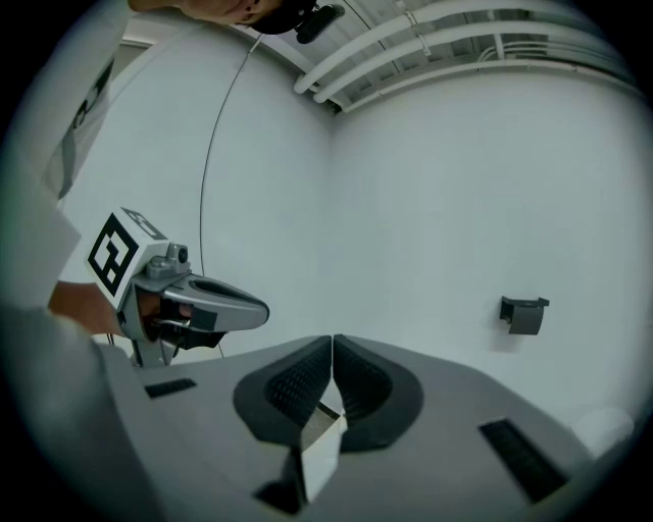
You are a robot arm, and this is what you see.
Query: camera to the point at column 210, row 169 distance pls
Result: about 0.569 metres
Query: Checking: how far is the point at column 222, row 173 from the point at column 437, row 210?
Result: about 1.071 metres
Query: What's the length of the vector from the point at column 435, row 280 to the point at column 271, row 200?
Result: about 0.956 metres
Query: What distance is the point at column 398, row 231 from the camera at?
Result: about 0.772 metres
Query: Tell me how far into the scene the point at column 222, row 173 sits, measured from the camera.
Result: about 0.614 metres
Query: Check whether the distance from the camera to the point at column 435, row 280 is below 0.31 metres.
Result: no
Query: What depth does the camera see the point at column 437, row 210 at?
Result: about 0.642 metres
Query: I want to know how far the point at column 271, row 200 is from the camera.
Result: about 0.826 metres
